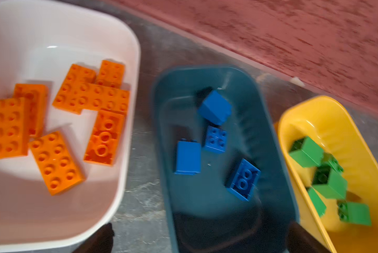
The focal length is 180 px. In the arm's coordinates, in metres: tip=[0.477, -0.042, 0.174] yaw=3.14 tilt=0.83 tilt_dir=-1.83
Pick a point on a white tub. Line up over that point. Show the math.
White tub: pixel (32, 30)
Going straight down, the gripper lands at: (172, 217)
Error right in the image ~ -0.185 m
Error up in the image ~ 0.210 m
Image right, in the arm's axes = (cos(yaw), sin(yaw)) = (cos(3.14), sin(3.14)) = (-1.000, 0.002)
Image up, in the arm's axes = (-sin(yaw), cos(yaw)) = (-0.002, -1.000)
Move = error right * image right + error up * image up = -0.185 * (-1.000, 0.002) + 0.210 * (-0.002, -1.000) = (0.185, -0.210) m
Target = tip + move = (0.477, -0.042) + (0.185, -0.210) = (0.662, -0.252) m
Length of the move = sqrt(0.185**2 + (-0.210)**2) = 0.280 m
Lined up to begin with (within 0.02 m)? 0.280 >= 0.02, so no
